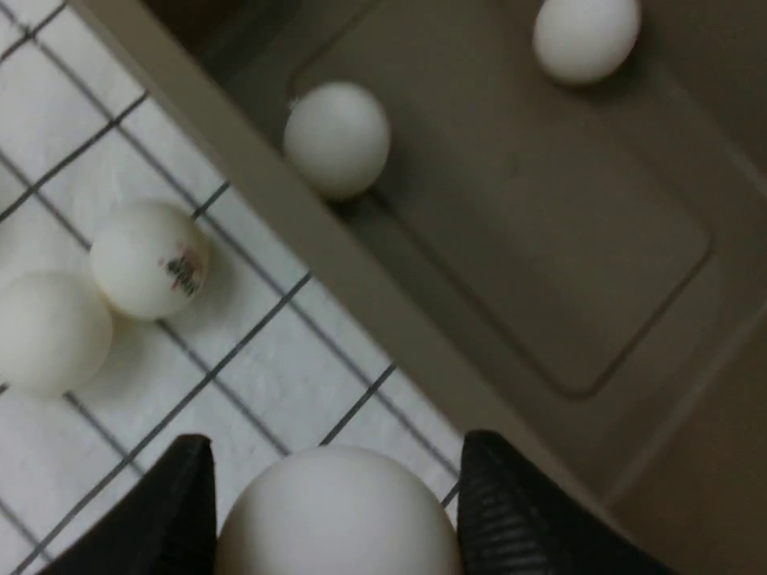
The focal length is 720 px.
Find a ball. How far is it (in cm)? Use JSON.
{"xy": [337, 138], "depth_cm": 25.6}
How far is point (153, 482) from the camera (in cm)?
9.8
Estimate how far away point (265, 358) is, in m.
0.273
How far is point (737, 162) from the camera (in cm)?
31.9
